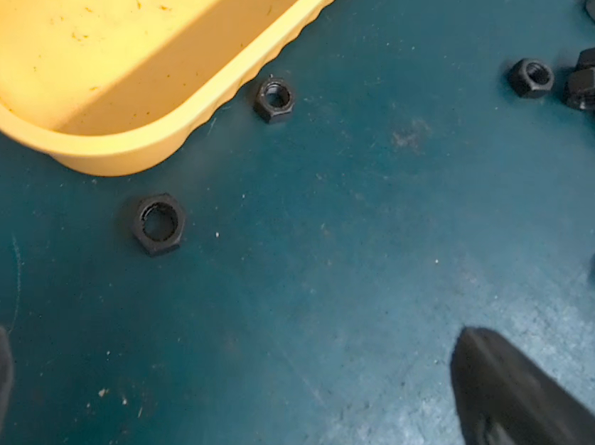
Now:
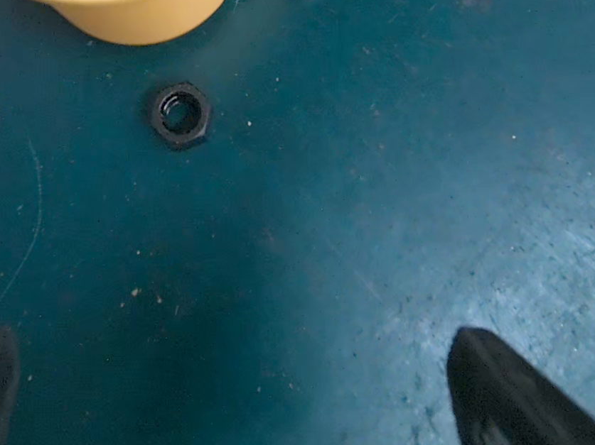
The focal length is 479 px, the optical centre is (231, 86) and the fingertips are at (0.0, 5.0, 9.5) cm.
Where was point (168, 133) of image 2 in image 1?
[147, 240]
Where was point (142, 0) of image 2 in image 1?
[131, 152]
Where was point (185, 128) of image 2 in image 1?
[162, 236]
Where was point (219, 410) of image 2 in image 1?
out of view
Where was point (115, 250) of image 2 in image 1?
[86, 350]
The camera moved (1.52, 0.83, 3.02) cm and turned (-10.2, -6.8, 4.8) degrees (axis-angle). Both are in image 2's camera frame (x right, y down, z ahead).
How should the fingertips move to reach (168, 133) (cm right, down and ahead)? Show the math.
Match in image 1: (147, 240)
Lens distortion: small
Without the rotation = (147, 240) rotated by (10.2, 6.8, -4.8) degrees = (216, 153)
Shift in x = 216 - 168 = 48 px
Pixels from centre = 216 - 231 = -15 px
Depth = (focal length * move right - pixels from centre * move ahead) / shift = (479 * 1.52 - (-15) * 3.02) / 48 = (728.08 - (-45.3)) / 48 = 773.38 / 48 = 16.1 cm
Right of the camera = (x - centre x) * depth / focal length = (168 - 231) * 16.1 / 479 = -2.1 cm
Down from the camera = (y - centre y) * depth / focal length = (133 - 86) * 16.1 / 479 = 1.6 cm
Offset = (right, down, depth) - fingertips = (-2.1, 1.6, 16.1) - (0.0, 5.0, 9.5) = (-2.1, -3.4, 6.6) cm
Would closing now pinch that exact spot? no
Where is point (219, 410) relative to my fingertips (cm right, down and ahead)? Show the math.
Match in image 1: out of view, so can't triangulate
Estimated depth ≈ 15.2 cm
Right of the camera ≈ -0.4 cm
Down from the camera ≈ 9.7 cm
Offset = (right, down, depth) - fingertips = (-0.4, 9.7, 15.2) - (0.0, 5.0, 9.5) = (-0.4, 4.7, 5.7) cm
Would closing now pinch that exact spot? no
